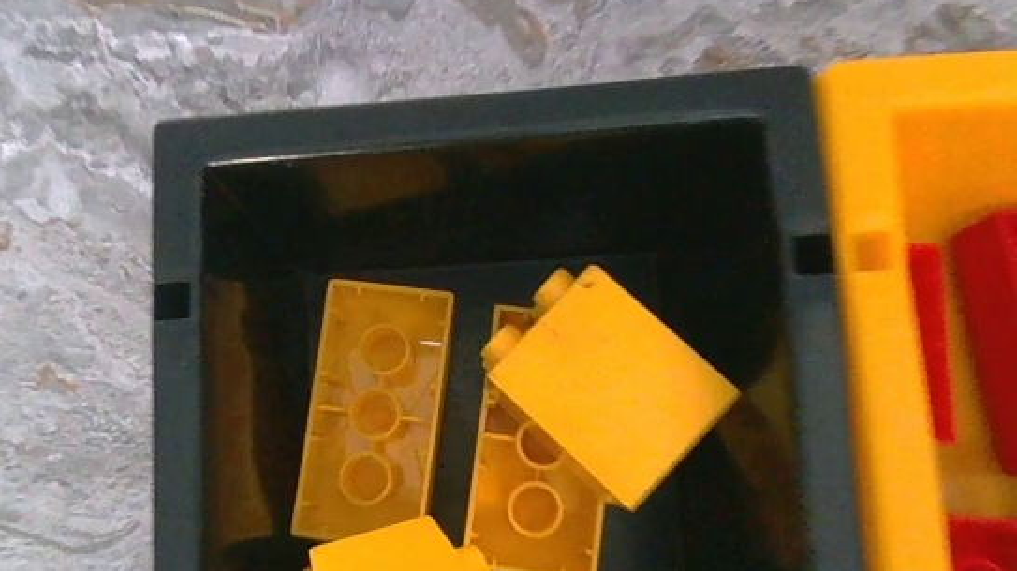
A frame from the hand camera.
If this photo were mirrored left-to-right, would the yellow brick seen at column 598, row 373 then appear to the right of the long red plastic lego brick seen at column 928, row 274? -> Yes.
If the long red plastic lego brick seen at column 928, row 274 is dragged toward the yellow brick seen at column 598, row 373, which side of the long red plastic lego brick seen at column 928, row 274 trails, left or right? -> Right.
